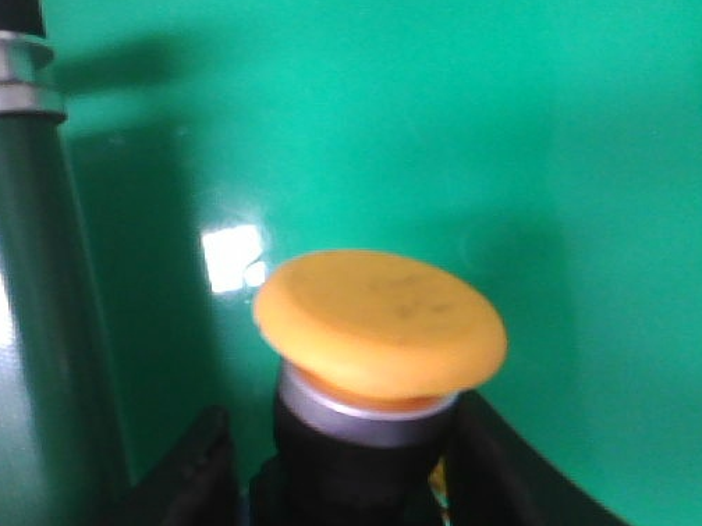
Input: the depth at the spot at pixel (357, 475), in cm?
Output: ~9.1 cm
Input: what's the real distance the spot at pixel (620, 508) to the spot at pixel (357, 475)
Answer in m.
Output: ~0.133 m
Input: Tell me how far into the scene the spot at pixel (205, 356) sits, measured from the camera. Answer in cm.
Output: ~18.6 cm
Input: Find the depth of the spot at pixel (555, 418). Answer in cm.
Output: ~19.2 cm
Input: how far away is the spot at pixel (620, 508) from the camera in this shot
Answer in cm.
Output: ~19.4 cm
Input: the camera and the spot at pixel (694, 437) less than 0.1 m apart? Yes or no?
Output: no
